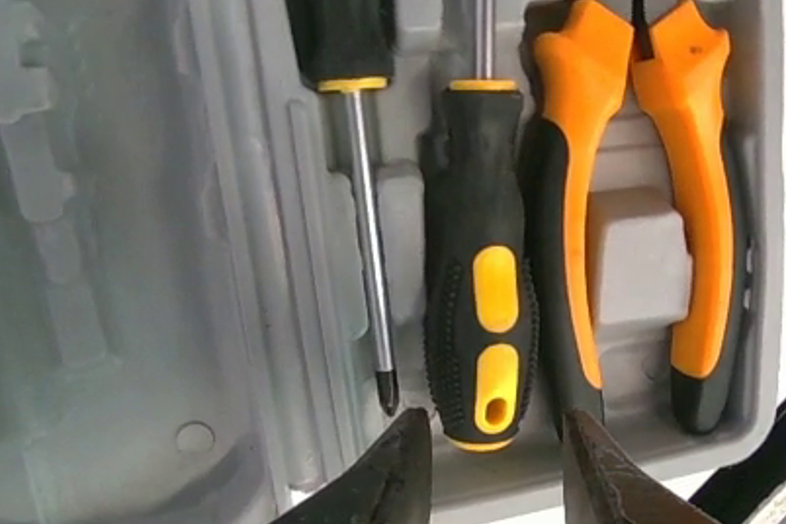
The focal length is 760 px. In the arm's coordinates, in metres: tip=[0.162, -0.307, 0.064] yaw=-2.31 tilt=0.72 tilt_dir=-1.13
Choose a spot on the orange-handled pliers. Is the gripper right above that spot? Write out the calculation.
Orange-handled pliers: at (677, 53)
Going straight down, the gripper lands at: (463, 395)
Offset right in the picture ≈ 0.053 m
Offset up in the picture ≈ 0.074 m
Picture right, in the arm's axes = (cos(yaw), sin(yaw)) = (cos(-2.31), sin(-2.31)) = (-0.674, -0.739)
Picture up, in the arm's axes = (-sin(yaw), cos(yaw)) = (0.739, -0.674)
Move = offset right · picture right + offset up · picture up = 0.053 · (-0.674, -0.739) + 0.074 · (0.739, -0.674) = (0.019, -0.089) m
Goal = tip + move = (0.162, -0.307) + (0.019, -0.089) = (0.181, -0.396) m
Distance to move = √(0.019² + (-0.089)²) = 0.091 m
Lined up (within 0.02 m)? 0.091 ≥ 0.02, so no
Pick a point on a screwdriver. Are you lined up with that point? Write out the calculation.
Screwdriver: at (481, 327)
Going straight down, the gripper lands at: (463, 395)
Offset right in the picture ≈ 0.004 m
Offset up in the picture ≈ 0.015 m
Picture right, in the arm's axes = (cos(yaw), sin(yaw)) = (cos(-2.31), sin(-2.31)) = (-0.674, -0.739)
Picture up, in the arm's axes = (-sin(yaw), cos(yaw)) = (0.739, -0.674)
Move = offset right · picture right + offset up · picture up = 0.004 · (-0.674, -0.739) + 0.015 · (0.739, -0.674) = (0.008, -0.013) m
Goal = tip + move = (0.162, -0.307) + (0.008, -0.013) = (0.170, -0.320) m
Distance to move = √(0.008² + (-0.013)²) = 0.015 m
Lined up (within 0.02 m)? 0.015 < 0.02, so yes
